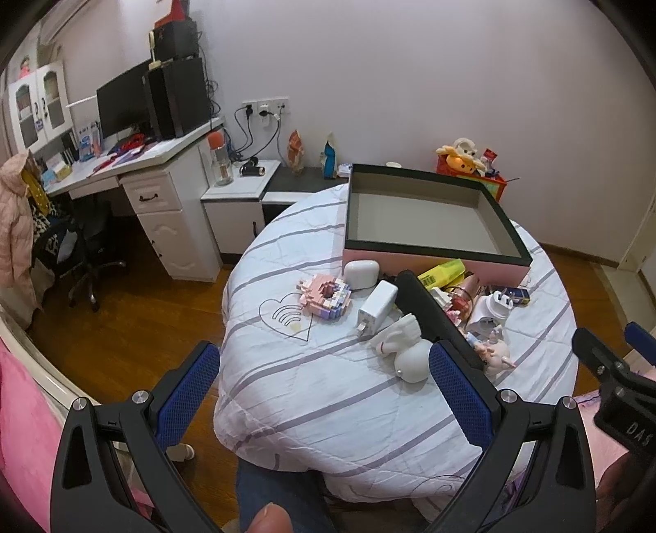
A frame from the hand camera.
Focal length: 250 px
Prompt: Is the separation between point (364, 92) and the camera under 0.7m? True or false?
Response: false

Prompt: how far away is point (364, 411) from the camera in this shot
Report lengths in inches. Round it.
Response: around 8in

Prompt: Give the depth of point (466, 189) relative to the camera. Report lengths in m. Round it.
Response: around 0.44m

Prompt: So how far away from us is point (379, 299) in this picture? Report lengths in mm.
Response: around 267mm

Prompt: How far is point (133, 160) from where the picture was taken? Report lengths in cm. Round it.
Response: around 75cm

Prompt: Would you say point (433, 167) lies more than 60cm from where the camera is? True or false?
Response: true

